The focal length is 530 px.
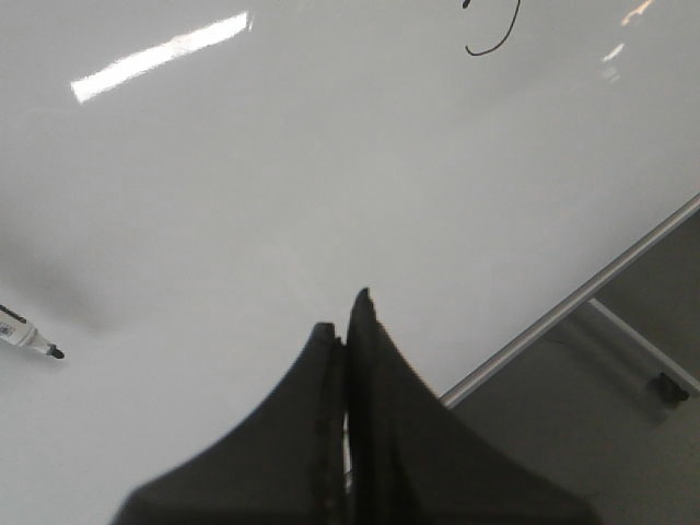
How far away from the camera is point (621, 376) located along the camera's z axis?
4.085 ft

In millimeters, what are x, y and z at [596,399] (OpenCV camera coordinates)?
(552, 363, 1214)

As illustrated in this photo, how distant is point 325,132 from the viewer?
15.30 inches

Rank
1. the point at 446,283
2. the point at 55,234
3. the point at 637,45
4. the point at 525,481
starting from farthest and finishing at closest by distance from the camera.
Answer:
the point at 637,45 > the point at 446,283 > the point at 55,234 > the point at 525,481

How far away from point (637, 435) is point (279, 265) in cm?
109.6

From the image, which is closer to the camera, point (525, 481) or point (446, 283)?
point (525, 481)

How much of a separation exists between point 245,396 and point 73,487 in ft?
0.399

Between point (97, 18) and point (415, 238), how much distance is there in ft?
0.889

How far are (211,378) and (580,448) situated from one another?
40.40 inches

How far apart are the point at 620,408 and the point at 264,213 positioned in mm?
1124

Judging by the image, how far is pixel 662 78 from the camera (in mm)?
542

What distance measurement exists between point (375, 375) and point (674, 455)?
1.307 m

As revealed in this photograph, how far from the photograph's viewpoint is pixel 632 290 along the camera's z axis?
54.57 inches

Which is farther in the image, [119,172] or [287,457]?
[119,172]

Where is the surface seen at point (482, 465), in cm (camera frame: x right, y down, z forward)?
(1.7, 2.8, 6.8)

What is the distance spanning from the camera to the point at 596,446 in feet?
3.779

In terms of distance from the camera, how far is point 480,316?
1.634 feet

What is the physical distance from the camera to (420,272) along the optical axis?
0.454 meters

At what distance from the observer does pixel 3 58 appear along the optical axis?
292 millimetres

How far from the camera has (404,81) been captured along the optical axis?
41.0 centimetres

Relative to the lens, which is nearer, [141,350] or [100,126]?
[100,126]

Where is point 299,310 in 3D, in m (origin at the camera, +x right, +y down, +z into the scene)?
(-0.039, 0.055, 0.407)

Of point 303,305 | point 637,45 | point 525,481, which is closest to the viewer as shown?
point 525,481
